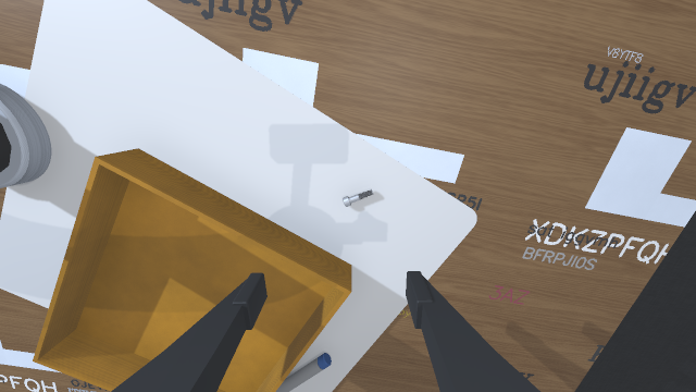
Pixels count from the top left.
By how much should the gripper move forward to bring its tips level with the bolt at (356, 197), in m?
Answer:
0.121m
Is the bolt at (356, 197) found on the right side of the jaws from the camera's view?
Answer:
yep
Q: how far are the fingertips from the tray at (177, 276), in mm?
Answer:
230mm
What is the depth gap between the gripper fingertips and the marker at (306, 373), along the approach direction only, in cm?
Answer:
11.6cm
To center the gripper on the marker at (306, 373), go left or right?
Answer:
left
